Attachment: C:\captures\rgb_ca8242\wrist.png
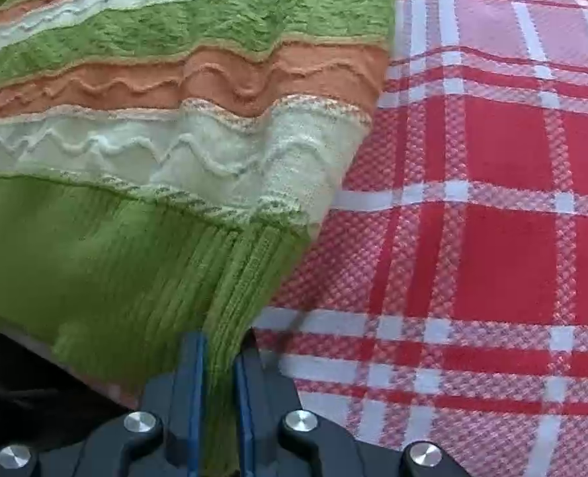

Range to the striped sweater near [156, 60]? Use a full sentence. Seen from the camera, the striped sweater near [156, 60] lies at a depth of 17.4 cm.
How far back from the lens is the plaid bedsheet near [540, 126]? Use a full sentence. The distance between the lens and the plaid bedsheet near [540, 126] is 12.0 cm.
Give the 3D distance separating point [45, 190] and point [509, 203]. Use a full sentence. The distance of point [45, 190] from point [509, 203] is about 19.3 cm.
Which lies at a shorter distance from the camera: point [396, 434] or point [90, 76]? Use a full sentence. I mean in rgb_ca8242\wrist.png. Of point [396, 434] and point [90, 76], the lower depth value goes to point [396, 434].
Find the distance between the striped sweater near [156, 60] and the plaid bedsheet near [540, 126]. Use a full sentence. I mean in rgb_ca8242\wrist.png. The direct distance between the striped sweater near [156, 60] and the plaid bedsheet near [540, 126] works out to 16.8 cm.
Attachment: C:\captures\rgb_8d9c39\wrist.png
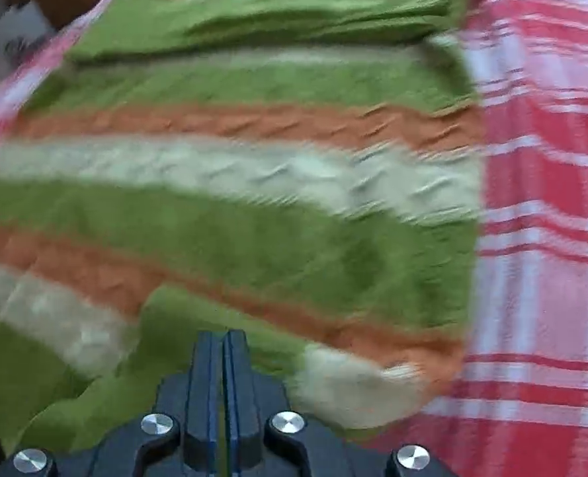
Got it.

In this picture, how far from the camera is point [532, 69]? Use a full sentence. The range from the camera to point [532, 69] is 21.6 cm.
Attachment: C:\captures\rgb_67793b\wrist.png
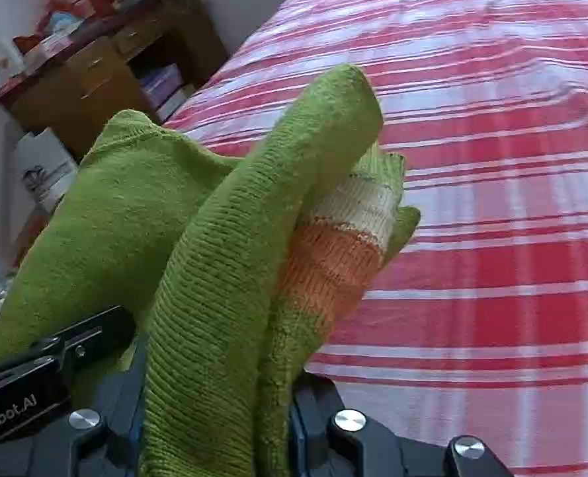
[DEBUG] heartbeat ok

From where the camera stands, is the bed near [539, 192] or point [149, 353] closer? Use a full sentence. Of the bed near [539, 192] and point [149, 353], the shallower in depth is point [149, 353].
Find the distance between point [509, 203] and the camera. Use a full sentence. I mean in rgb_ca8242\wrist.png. Point [509, 203] is at a depth of 11.5 cm.
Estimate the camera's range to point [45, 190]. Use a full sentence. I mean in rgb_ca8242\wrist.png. From the lens, point [45, 190] is about 16.6 cm away.
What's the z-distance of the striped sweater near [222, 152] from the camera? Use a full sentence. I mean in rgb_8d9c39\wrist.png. The striped sweater near [222, 152] lies at roughly 23.3 cm from the camera.
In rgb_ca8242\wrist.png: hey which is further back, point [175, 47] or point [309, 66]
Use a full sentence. In terms of distance to the camera, between point [175, 47] and point [309, 66] the larger belongs to point [175, 47].
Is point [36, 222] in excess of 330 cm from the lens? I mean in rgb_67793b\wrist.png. no
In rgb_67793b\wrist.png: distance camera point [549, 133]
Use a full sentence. Point [549, 133] lies at roughly 29.1 cm from the camera.
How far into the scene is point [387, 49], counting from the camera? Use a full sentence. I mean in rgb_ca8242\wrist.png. The estimated depth of point [387, 49] from the camera is 14.7 cm.
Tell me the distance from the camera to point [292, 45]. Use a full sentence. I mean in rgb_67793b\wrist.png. The depth at point [292, 45] is 70.0 cm.
